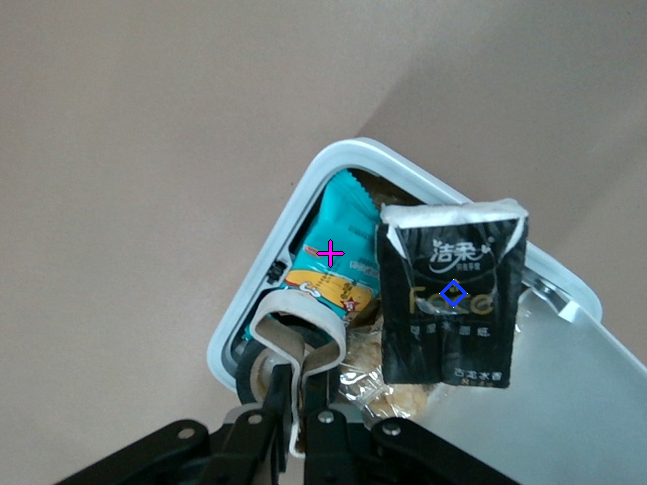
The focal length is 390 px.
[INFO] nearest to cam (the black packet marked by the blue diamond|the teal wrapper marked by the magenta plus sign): black packet
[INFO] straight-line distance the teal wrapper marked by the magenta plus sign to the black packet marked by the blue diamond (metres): 0.06
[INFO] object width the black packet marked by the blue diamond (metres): 0.05
